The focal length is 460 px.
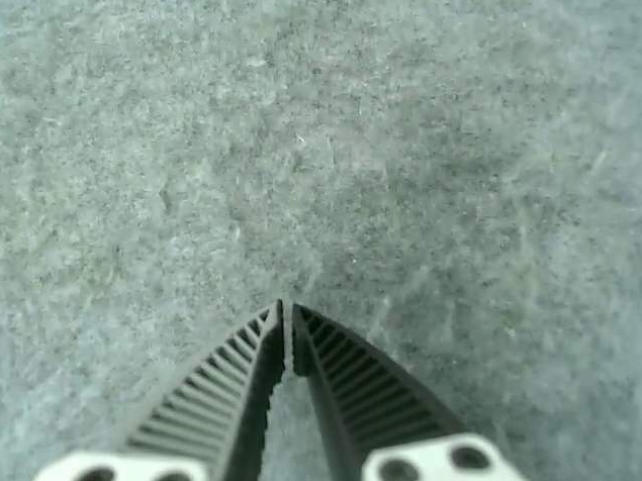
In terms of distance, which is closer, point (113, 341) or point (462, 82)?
point (113, 341)

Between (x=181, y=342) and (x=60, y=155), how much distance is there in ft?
0.288

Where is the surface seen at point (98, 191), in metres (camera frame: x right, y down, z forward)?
(-0.083, -0.018, 0.170)

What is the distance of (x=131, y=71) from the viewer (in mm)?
184

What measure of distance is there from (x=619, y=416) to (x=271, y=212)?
0.424ft

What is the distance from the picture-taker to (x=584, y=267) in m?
0.154

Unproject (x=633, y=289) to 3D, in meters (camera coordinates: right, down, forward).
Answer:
(0.103, 0.016, 0.151)

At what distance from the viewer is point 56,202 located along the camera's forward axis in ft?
0.557

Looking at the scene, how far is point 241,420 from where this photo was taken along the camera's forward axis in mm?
86

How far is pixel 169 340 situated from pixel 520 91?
0.511ft

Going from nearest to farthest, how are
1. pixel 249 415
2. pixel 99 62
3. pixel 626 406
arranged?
1. pixel 249 415
2. pixel 626 406
3. pixel 99 62

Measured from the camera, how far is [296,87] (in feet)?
0.584

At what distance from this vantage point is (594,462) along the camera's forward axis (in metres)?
0.137

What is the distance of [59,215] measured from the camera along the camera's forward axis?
0.168 meters

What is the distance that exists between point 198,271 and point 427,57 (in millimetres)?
119

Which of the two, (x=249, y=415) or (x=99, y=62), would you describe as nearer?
(x=249, y=415)

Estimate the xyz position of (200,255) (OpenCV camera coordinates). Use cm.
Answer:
(-4.3, 0.5, 16.1)

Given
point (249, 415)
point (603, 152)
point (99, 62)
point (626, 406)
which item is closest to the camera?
point (249, 415)

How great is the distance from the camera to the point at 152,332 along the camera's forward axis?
15.5 cm

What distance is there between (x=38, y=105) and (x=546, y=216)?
197 millimetres

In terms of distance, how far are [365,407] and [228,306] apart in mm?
76

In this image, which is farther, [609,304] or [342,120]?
[342,120]

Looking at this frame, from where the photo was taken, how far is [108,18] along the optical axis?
0.629ft
